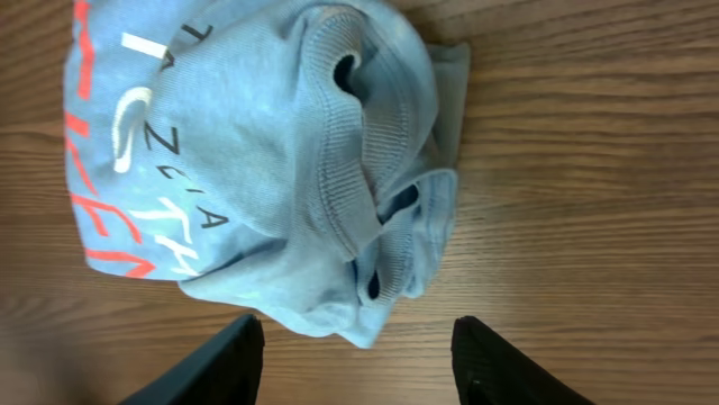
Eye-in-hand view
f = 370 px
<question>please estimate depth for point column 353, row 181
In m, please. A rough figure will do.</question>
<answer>0.13 m.</answer>
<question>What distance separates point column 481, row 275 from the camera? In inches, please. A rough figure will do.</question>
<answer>9 in.</answer>
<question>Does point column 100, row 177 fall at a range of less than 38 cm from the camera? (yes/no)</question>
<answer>Yes.</answer>
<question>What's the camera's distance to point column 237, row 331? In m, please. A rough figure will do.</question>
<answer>0.08 m.</answer>
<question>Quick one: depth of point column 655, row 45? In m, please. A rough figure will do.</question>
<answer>0.16 m.</answer>
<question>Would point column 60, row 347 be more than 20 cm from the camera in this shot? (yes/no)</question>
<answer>Yes.</answer>
